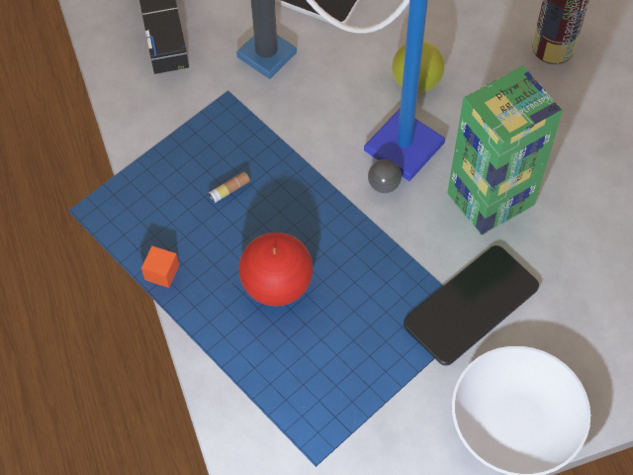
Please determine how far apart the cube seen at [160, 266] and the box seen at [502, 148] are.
1.3 feet.

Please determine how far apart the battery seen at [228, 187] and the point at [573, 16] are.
1.5 feet.

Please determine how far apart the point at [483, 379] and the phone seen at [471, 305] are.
0.3 feet.

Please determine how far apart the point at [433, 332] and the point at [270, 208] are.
0.8 feet.

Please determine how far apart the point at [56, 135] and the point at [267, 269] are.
4.6 feet.

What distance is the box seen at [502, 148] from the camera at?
4.1 feet.

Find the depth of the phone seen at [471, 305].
4.4 feet.

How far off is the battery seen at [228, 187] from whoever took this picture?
4.7 feet.

